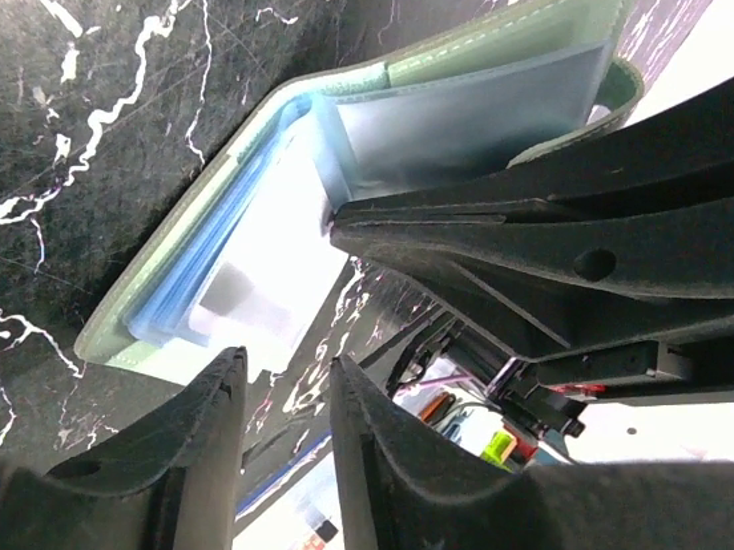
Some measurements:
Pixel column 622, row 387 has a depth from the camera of 182 mm.
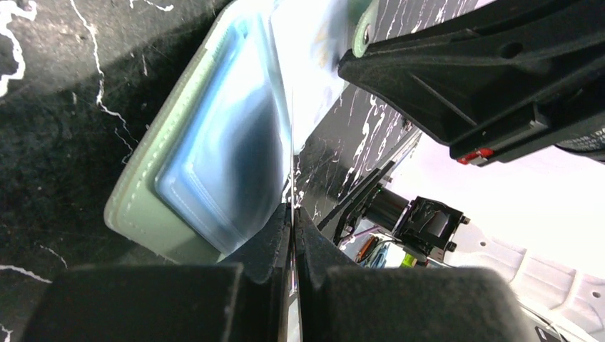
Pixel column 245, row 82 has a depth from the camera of 113 mm.
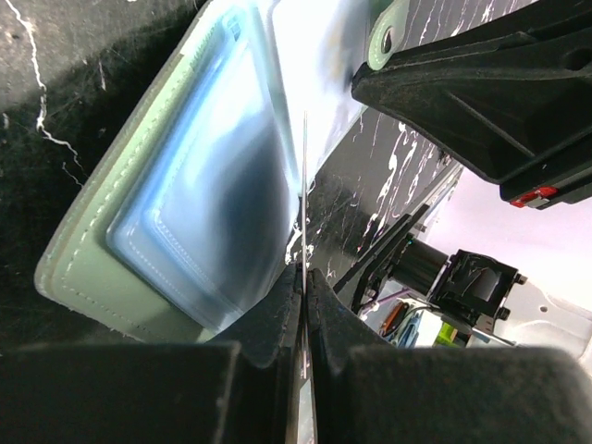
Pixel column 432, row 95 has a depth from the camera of 163 mm.
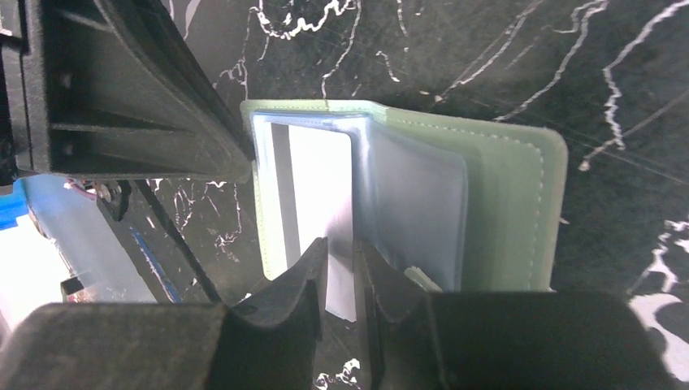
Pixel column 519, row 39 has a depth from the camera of 98 mm.
